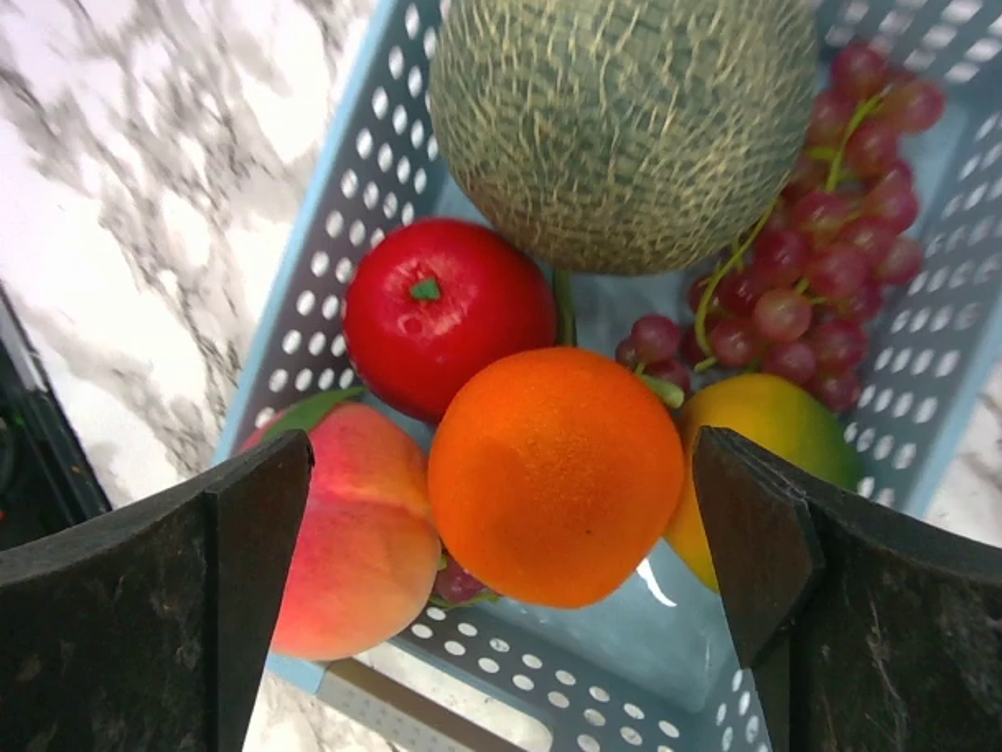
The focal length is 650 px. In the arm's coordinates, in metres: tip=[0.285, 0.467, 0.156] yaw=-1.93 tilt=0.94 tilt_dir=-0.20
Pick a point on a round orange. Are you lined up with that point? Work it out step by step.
Round orange: at (554, 459)
Where the gripper would land if lowered straight down: (524, 431)
Offset right in the picture ≈ 0.008 m
Offset up in the picture ≈ -0.008 m
Picture right, in the arm's axes = (cos(yaw), sin(yaw)) = (cos(-1.93), sin(-1.93)) = (-0.352, -0.936)
Picture up, in the arm's axes = (-sin(yaw), cos(yaw)) = (0.936, -0.352)
Move = offset right * picture right + offset up * picture up = 0.008 * (-0.352, -0.936) + (-0.008) * (0.936, -0.352) = (-0.010, -0.005) m
New position = tip + move = (0.285, 0.467) + (-0.010, -0.005) = (0.275, 0.462) m
Length of the move = sqrt((-0.010)^2 + (-0.005)^2) = 0.011 m
Lined up (within 0.02 m)? 0.011 < 0.02, so yes
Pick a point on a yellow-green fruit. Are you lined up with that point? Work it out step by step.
Yellow-green fruit: at (767, 409)
Where the gripper would land if lowered straight down: (524, 431)
Offset right in the picture ≈ 0.069 m
Offset up in the picture ≈ 0.004 m
Picture right, in the arm's axes = (cos(yaw), sin(yaw)) = (cos(-1.93), sin(-1.93)) = (-0.352, -0.936)
Picture up, in the arm's axes = (-sin(yaw), cos(yaw)) = (0.936, -0.352)
Move = offset right * picture right + offset up * picture up = 0.069 * (-0.352, -0.936) + 0.004 * (0.936, -0.352) = (-0.021, -0.066) m
New position = tip + move = (0.285, 0.467) + (-0.021, -0.066) = (0.264, 0.401) m
Length of the move = sqrt((-0.021)^2 + (-0.066)^2) = 0.069 m
Lined up (within 0.02 m)? 0.069 >= 0.02, so no
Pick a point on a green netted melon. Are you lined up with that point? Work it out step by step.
Green netted melon: at (620, 101)
Where the gripper would land if lowered straight down: (524, 431)
Offset right in the picture ≈ 0.028 m
Offset up in the picture ≈ 0.083 m
Picture right, in the arm's axes = (cos(yaw), sin(yaw)) = (cos(-1.93), sin(-1.93)) = (-0.352, -0.936)
Picture up, in the arm's axes = (-sin(yaw), cos(yaw)) = (0.936, -0.352)
Move = offset right * picture right + offset up * picture up = 0.028 * (-0.352, -0.936) + 0.083 * (0.936, -0.352) = (0.068, -0.055) m
New position = tip + move = (0.285, 0.467) + (0.068, -0.055) = (0.353, 0.412) m
Length of the move = sqrt(0.068^2 + (-0.055)^2) = 0.087 m
Lined up (within 0.02 m)? 0.087 >= 0.02, so no
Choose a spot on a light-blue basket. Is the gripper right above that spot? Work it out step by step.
Light-blue basket: at (635, 670)
Where the gripper would land if lowered straight down: (524, 431)
Offset right in the picture ≈ 0.025 m
Offset up in the picture ≈ -0.108 m
Picture right, in the arm's axes = (cos(yaw), sin(yaw)) = (cos(-1.93), sin(-1.93)) = (-0.352, -0.936)
Picture up, in the arm's axes = (-sin(yaw), cos(yaw)) = (0.936, -0.352)
Move = offset right * picture right + offset up * picture up = 0.025 * (-0.352, -0.936) + (-0.108) * (0.936, -0.352) = (-0.110, 0.015) m
New position = tip + move = (0.285, 0.467) + (-0.110, 0.015) = (0.175, 0.482) m
Length of the move = sqrt((-0.110)^2 + 0.015^2) = 0.111 m
Lined up (within 0.02 m)? 0.111 >= 0.02, so no
